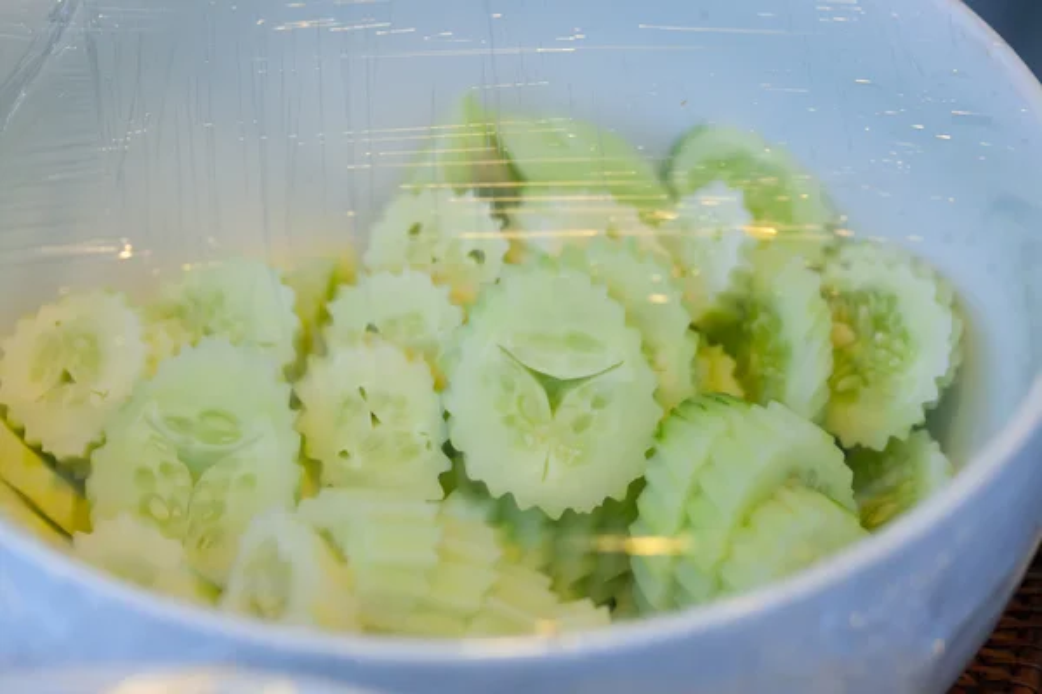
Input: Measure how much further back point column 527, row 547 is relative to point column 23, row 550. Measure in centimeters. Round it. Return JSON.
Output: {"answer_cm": 6}
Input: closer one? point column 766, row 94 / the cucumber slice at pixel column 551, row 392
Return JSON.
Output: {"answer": "cucumber slice at pixel column 551, row 392"}
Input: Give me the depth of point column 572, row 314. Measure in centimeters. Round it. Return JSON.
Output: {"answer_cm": 33}
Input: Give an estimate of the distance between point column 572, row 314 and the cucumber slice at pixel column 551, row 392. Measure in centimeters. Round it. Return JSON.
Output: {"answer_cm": 2}
